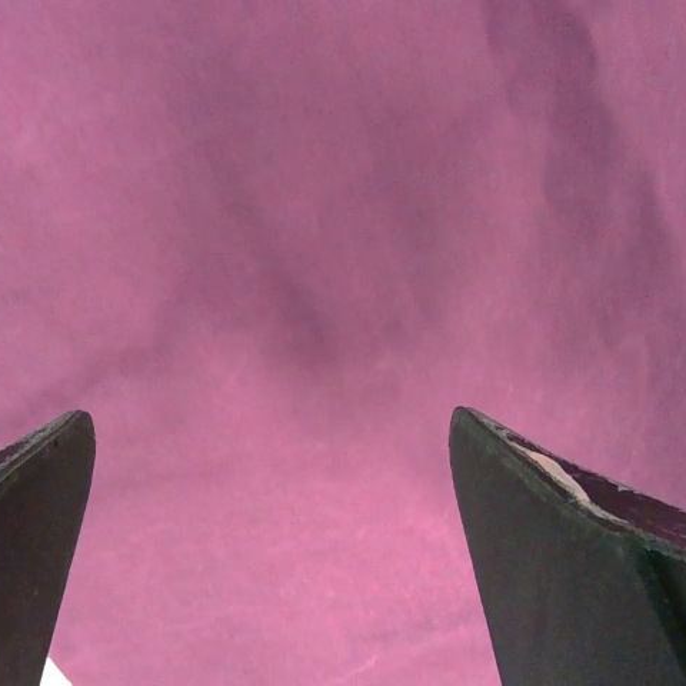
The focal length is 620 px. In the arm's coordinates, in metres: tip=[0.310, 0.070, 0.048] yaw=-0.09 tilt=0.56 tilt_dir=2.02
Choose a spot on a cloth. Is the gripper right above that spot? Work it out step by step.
Cloth: at (256, 225)
Spot straight below the gripper: (306, 363)
Error right in the picture ≈ -0.015 m
Error up in the picture ≈ 0.040 m
Picture right, in the arm's axes = (cos(yaw), sin(yaw)) = (cos(-0.09), sin(-0.09)) = (0.996, -0.090)
Picture up, in the arm's axes = (-sin(yaw), cos(yaw)) = (0.090, 0.996)
Move = error right · picture right + error up · picture up = -0.015 · (0.996, -0.090) + 0.040 · (0.090, 0.996) = (-0.011, 0.041) m
Goal = tip + move = (0.310, 0.070) + (-0.011, 0.041) = (0.299, 0.111) m
Distance to move = √((-0.011)² + 0.041²) = 0.042 m
Lined up (within 0.02 m)? 0.042 ≥ 0.02, so no
